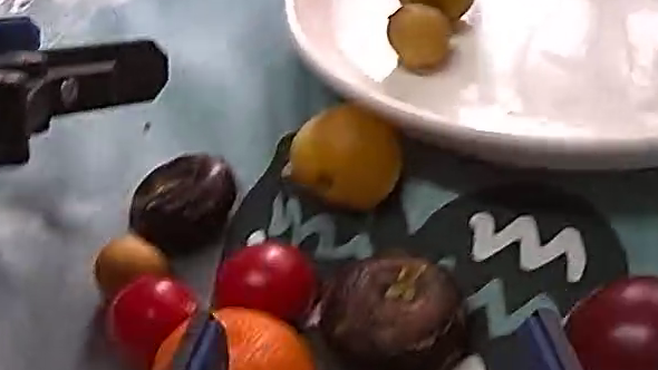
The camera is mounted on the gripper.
1. If the purple plum and the yellow fruit at pixel [347, 157] were packed into a tray keeping their left-to-right order from the photo, which end would the purple plum go in, right or left?
right
2. A puck slides from the purple plum horizontally toward the left border of the image. Will it go over the image's central vertical line?
yes
3. Pulled directly away from the camera, would the yellow fruit at pixel [347, 157] lead the way ahead of the purple plum?
yes
4. A time-of-flight sensor at the camera times light round trips. Which gives the shorter round trip: the yellow fruit at pixel [347, 157] or the purple plum?
the purple plum
5. Using screen coordinates where y increases downward, is the dy needed to move a cursor from the purple plum to the yellow fruit at pixel [347, 157] positive or negative?
negative
